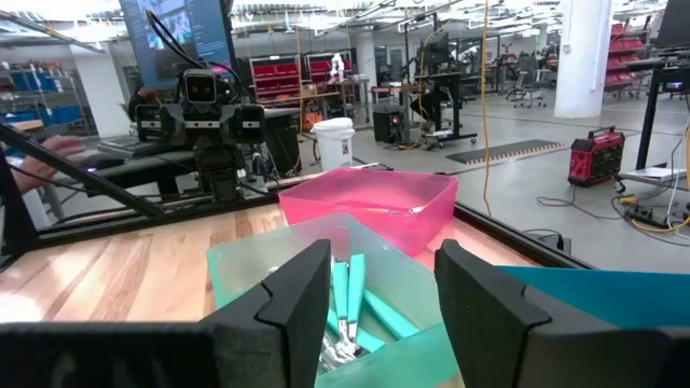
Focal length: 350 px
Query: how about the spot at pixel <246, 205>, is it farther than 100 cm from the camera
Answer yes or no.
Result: No.
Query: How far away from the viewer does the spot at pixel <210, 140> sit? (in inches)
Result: 22.2 in.
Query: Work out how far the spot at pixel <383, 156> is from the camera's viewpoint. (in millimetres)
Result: 4501 mm.
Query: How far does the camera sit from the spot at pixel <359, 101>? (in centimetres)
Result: 554.2 cm.
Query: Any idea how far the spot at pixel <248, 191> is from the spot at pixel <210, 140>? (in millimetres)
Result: 227 mm.
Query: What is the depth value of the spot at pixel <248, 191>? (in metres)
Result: 0.778 m.
